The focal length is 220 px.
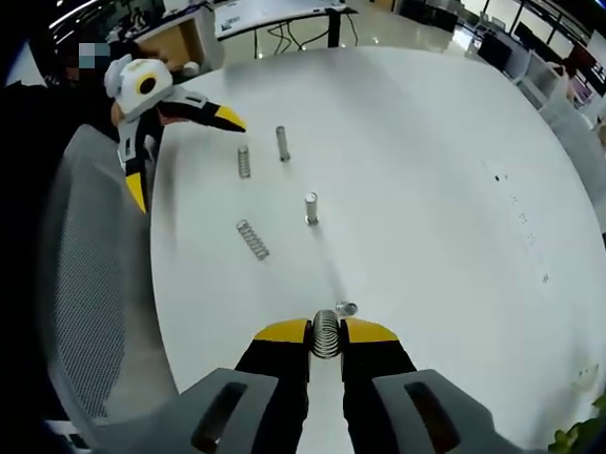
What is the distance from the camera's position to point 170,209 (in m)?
0.289

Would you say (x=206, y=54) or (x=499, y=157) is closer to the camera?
(x=499, y=157)

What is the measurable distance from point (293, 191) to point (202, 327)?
0.681ft

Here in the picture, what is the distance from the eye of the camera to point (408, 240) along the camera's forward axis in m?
0.255

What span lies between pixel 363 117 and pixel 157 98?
12.68 inches

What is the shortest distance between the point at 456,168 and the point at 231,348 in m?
0.416

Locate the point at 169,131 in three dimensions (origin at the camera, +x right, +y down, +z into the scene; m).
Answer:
(-0.269, -0.186, 0.356)

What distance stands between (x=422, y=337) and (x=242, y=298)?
0.216m

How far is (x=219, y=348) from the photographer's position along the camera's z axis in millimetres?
219

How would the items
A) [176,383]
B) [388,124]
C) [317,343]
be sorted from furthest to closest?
[388,124]
[176,383]
[317,343]

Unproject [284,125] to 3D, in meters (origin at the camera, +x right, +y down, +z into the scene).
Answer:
(-0.032, -0.165, 0.336)

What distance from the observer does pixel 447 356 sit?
19.6 centimetres

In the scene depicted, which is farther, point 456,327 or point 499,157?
point 499,157

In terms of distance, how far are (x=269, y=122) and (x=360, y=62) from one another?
1.005 feet

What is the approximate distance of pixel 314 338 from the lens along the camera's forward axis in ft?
0.349

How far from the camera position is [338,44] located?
1.698ft

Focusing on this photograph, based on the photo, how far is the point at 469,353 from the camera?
19.2cm

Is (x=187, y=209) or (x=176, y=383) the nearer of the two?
(x=176, y=383)

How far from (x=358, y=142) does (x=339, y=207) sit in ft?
0.391

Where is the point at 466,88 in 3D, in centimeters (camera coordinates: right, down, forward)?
(44.3, -38.2, 39.6)

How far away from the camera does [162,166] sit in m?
0.323

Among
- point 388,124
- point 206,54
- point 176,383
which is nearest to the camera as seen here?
point 176,383

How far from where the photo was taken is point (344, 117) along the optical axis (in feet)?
1.113
